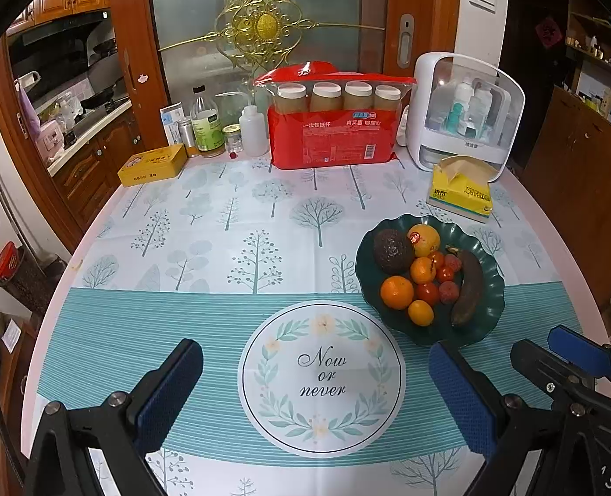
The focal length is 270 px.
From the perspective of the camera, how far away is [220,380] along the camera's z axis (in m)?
0.281

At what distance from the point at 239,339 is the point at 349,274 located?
17.7 centimetres

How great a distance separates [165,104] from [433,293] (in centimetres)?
78.1

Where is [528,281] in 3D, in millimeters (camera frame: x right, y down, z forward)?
(394, 51, 354)

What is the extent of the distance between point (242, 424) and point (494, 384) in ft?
1.043

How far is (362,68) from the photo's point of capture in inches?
23.38

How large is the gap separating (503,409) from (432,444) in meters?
0.249

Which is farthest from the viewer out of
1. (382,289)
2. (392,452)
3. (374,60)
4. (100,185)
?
(100,185)

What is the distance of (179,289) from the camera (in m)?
0.371

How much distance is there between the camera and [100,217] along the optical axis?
513 millimetres

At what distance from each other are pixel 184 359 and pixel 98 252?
51.3 centimetres

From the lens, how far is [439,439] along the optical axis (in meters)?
0.219

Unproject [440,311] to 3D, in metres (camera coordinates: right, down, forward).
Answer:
(0.182, 0.083, 0.324)

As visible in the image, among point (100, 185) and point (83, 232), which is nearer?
point (83, 232)

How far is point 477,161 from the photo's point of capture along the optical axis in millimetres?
409

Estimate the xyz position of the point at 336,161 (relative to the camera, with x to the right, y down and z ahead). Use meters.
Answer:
(0.066, -0.190, 0.568)

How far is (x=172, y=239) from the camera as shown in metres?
0.444

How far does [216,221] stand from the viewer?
0.468m

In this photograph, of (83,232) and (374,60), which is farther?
(83,232)

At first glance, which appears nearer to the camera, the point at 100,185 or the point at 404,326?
the point at 404,326

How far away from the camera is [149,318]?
13.29 inches

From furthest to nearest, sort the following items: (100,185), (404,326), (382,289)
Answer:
1. (100,185)
2. (382,289)
3. (404,326)

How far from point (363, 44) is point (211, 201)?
547mm
